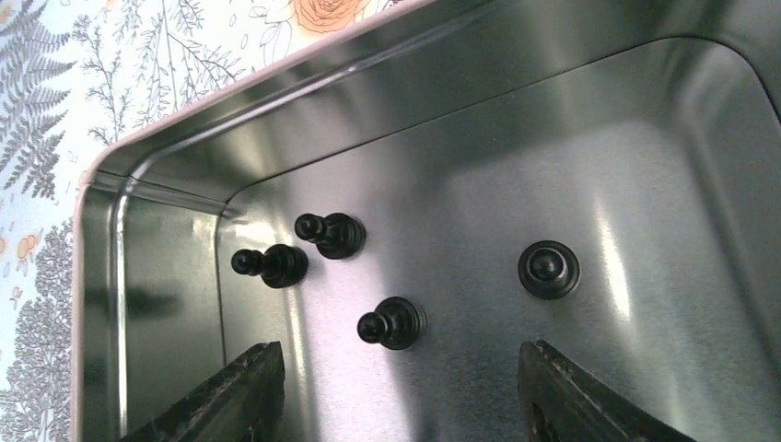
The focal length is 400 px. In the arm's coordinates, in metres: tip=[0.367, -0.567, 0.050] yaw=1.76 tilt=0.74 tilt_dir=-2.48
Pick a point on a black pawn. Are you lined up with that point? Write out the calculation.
Black pawn: pixel (280, 264)
Going straight down, the gripper lands at: (436, 351)
Offset right in the image ≈ -0.051 m
Offset up in the image ≈ 0.028 m
Image right, in the arm's axes = (cos(yaw), sin(yaw)) = (cos(1.76), sin(1.76)) = (-0.188, 0.982)
Image up, in the arm's axes = (-sin(yaw), cos(yaw)) = (-0.982, -0.188)
Move = offset right × image right + offset up × image up = -0.051 × (-0.188, 0.982) + 0.028 × (-0.982, -0.188) = (-0.018, -0.055) m
Goal = tip + move = (0.367, -0.567) + (-0.018, -0.055) = (0.349, -0.622) m
Length of the move = √((-0.018)² + (-0.055)²) = 0.058 m
Lined up (within 0.02 m)? 0.058 ≥ 0.02, so no
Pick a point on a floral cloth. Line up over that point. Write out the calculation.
Floral cloth: pixel (110, 62)
Going straight down, the gripper lands at: (436, 351)
Offset right in the image ≈ -0.184 m
Offset up in the image ≈ 0.147 m
Image right, in the arm's axes = (cos(yaw), sin(yaw)) = (cos(1.76), sin(1.76)) = (-0.188, 0.982)
Image up, in the arm's axes = (-sin(yaw), cos(yaw)) = (-0.982, -0.188)
Move = offset right × image right + offset up × image up = -0.184 × (-0.188, 0.982) + 0.147 × (-0.982, -0.188) = (-0.110, -0.208) m
Goal = tip + move = (0.367, -0.567) + (-0.110, -0.208) = (0.257, -0.775) m
Length of the move = √((-0.110)² + (-0.208)²) = 0.235 m
Already lined up (within 0.02 m)? 0.235 ≥ 0.02, so no
